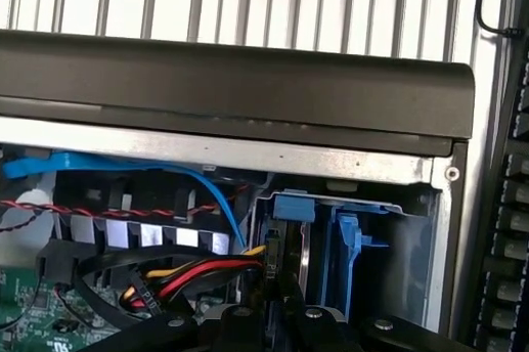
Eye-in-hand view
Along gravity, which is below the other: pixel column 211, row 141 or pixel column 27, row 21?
pixel column 27, row 21
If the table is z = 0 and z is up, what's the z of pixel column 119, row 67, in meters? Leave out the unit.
0.176
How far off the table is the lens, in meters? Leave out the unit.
0.326
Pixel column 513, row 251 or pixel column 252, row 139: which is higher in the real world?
pixel column 252, row 139
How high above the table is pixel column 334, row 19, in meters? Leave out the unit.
0.000
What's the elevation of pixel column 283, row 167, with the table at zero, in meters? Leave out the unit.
0.174
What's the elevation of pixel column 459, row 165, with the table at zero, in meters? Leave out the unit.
0.175
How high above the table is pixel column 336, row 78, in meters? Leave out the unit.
0.176
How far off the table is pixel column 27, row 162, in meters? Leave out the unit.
0.159
